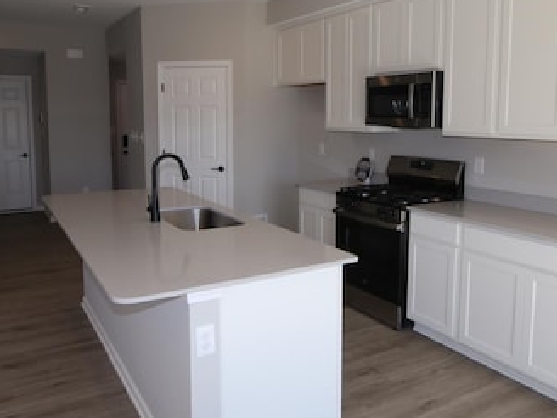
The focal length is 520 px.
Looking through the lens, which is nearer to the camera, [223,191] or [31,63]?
[223,191]

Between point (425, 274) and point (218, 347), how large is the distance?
5.73 ft

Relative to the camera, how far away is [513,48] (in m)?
2.82

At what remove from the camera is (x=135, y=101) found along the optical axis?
5723 mm

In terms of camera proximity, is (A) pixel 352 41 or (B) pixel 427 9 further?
(A) pixel 352 41

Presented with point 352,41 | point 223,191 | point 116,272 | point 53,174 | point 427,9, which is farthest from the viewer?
point 53,174

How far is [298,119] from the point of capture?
545cm

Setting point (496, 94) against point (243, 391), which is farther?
point (496, 94)

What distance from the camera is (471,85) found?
10.2 feet

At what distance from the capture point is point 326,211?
4231 mm

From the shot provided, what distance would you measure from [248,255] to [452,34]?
2.01 metres

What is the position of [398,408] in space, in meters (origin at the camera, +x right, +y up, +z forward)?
(0.61, -1.00, 2.72)

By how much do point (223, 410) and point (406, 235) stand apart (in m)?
1.78

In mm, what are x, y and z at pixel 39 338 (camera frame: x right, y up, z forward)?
(-1577, -847, 3592)

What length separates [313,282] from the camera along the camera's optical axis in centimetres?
224

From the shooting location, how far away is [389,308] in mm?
3624

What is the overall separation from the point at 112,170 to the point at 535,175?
5.94 metres

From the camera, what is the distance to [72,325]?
3.81 m

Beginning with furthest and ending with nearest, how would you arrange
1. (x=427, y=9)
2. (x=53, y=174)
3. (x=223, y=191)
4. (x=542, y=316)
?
(x=53, y=174)
(x=223, y=191)
(x=427, y=9)
(x=542, y=316)

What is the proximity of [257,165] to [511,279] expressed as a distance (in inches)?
122

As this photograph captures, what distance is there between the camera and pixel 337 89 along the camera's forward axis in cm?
430

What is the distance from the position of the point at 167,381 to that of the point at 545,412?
1.88 meters

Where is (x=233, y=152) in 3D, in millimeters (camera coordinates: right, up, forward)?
(-458, 597, 5322)
